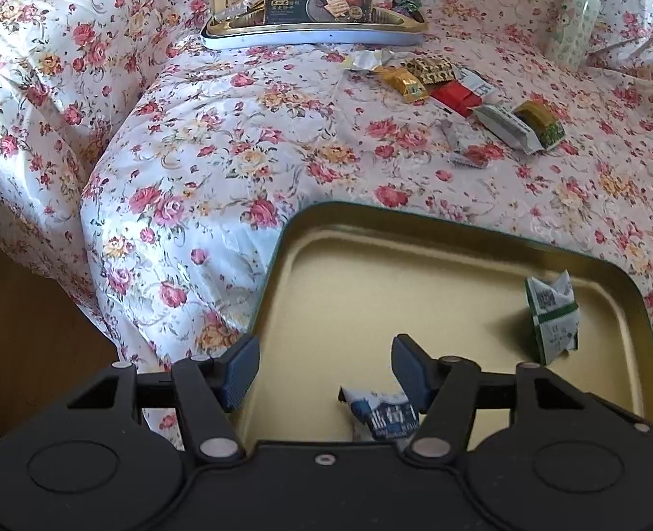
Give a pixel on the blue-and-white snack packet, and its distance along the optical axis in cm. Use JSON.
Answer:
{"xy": [384, 414], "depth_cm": 18.0}

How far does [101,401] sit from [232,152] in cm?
26.1

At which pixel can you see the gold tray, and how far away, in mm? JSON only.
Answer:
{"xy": [420, 252], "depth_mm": 260}

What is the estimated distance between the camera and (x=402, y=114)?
0.327m

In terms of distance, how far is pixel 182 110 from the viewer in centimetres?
33.2

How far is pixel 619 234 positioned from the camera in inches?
10.16

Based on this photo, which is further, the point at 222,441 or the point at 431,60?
the point at 431,60

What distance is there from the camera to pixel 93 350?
835 millimetres

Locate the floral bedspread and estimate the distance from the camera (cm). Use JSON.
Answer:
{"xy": [227, 146], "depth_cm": 30.3}

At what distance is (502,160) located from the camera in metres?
0.297

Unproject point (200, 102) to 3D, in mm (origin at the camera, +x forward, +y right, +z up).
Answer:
(339, -135, 173)

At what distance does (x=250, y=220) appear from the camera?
26.4 cm

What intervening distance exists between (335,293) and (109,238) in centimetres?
20.9

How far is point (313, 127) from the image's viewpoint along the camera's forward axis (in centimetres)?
31.5

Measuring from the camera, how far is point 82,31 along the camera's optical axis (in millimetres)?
250

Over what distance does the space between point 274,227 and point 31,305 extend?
111.8 centimetres

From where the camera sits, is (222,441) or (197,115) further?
(197,115)

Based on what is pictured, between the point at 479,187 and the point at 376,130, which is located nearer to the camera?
the point at 479,187

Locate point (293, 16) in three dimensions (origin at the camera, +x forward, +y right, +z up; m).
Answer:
(0.375, -0.042, 0.313)

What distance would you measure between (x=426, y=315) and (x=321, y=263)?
83mm
